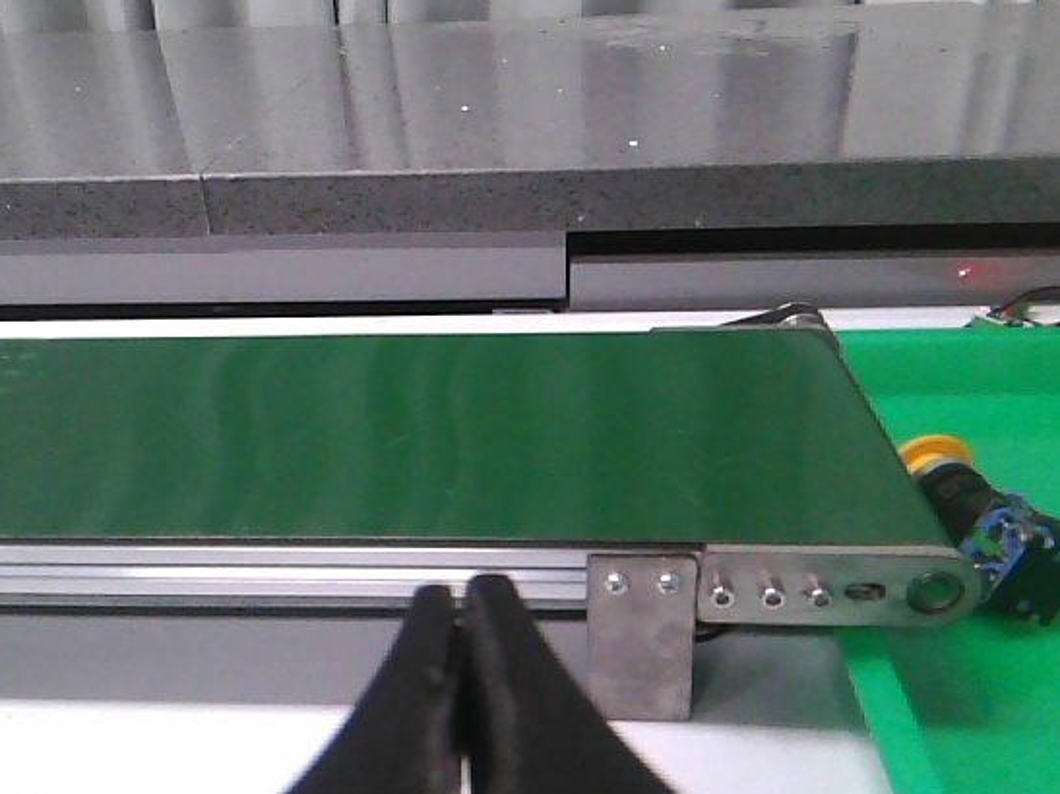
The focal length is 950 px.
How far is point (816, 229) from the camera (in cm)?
59.1
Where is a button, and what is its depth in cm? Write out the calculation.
Pixel: (983, 510)
Edges: (960, 442), (1055, 615)
Span in pixels = sqrt((1055 - 960)**2 + (615 - 442)**2) = 197 px
Actual span ~ 7.9 cm
Distance = focal length * actual span / span in pixels = 950 * 7.9 / 197 = 38.1 cm
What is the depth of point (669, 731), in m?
0.318
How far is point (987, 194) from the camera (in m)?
0.546
